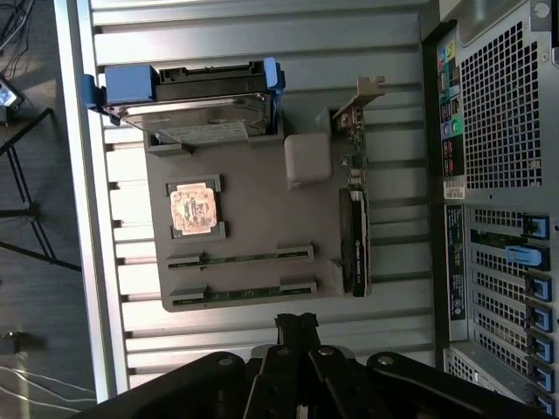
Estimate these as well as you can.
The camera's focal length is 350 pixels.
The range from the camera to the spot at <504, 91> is 25.1cm.
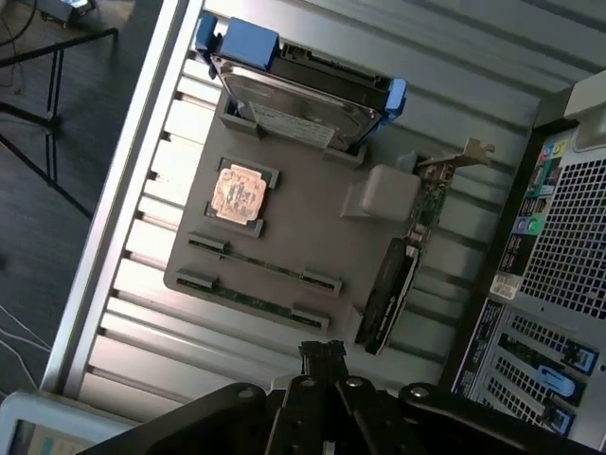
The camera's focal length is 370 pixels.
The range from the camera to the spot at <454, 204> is 36.2cm.
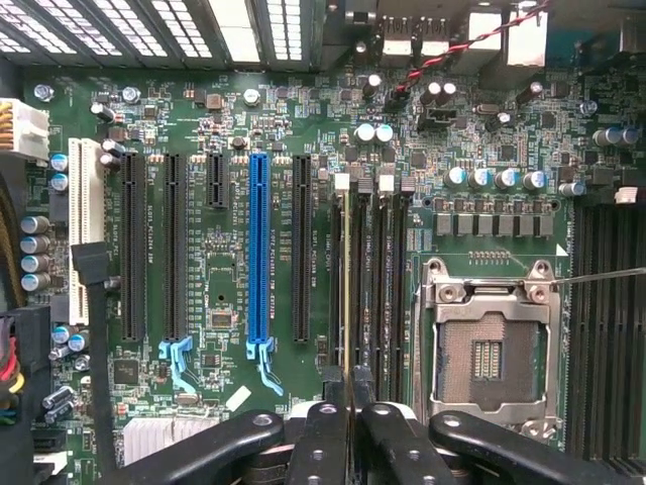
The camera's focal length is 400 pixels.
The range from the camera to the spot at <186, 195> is 19.5cm.
